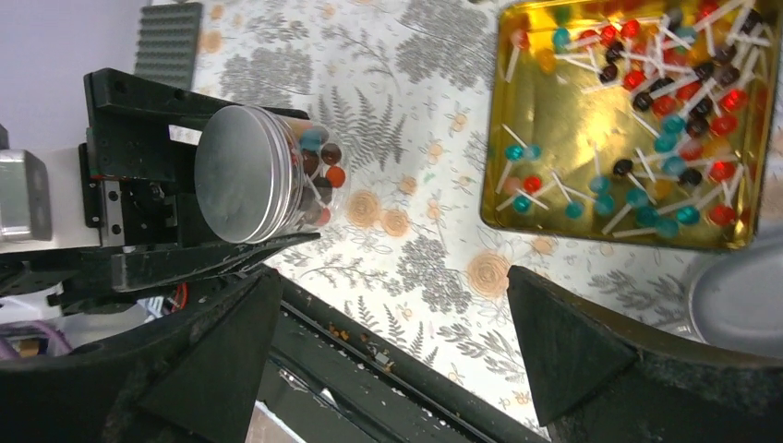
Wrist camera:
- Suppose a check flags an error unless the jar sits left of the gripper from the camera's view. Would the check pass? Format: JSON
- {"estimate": "yes"}
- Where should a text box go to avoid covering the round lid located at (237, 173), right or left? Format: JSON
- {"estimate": "right"}
